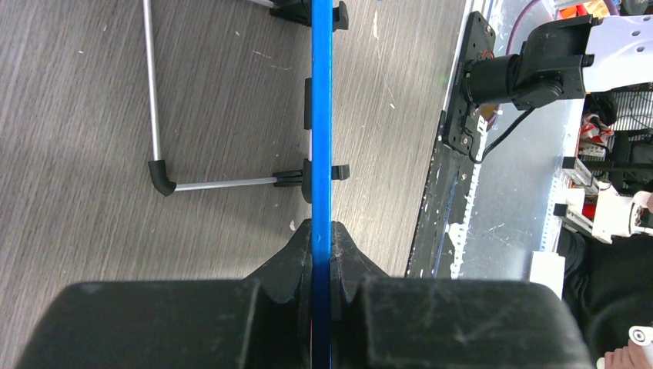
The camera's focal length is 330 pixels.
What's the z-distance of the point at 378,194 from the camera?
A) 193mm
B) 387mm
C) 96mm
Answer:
B)
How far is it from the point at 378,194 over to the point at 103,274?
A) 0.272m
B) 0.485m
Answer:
A)
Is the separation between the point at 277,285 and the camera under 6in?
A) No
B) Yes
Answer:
B)
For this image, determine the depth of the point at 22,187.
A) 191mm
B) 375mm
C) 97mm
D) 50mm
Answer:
A)
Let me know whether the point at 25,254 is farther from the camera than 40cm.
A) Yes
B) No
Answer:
B)
